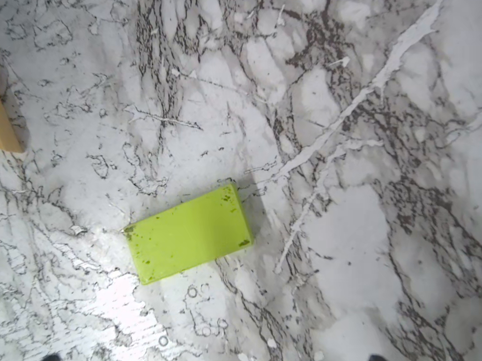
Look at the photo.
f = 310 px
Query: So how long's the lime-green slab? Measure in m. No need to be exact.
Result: 0.06 m
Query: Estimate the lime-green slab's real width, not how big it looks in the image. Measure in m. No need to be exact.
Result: 0.03 m
